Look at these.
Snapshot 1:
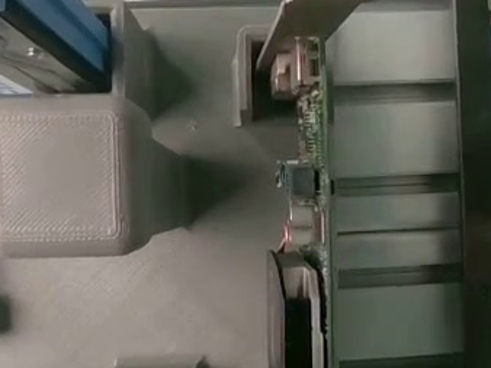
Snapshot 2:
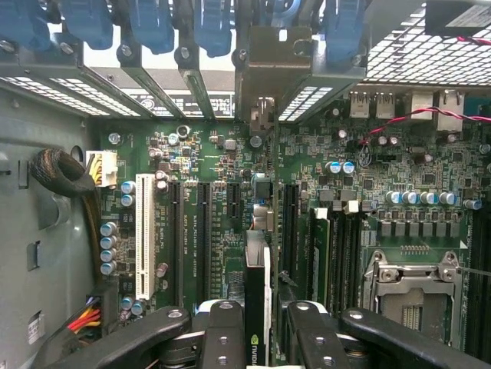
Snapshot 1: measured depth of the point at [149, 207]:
0.111 metres.
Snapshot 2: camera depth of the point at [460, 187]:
0.223 metres.
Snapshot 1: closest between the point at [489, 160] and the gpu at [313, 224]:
The gpu at [313, 224].
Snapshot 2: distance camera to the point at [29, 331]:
0.154 metres.
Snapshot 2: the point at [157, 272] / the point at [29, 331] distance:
0.078 metres.
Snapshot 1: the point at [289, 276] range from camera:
0.170 metres.
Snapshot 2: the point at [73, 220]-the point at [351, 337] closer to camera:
The point at [351, 337].
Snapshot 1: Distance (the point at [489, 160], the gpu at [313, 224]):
0.099 metres.
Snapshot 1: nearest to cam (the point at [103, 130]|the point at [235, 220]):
The point at [103, 130].
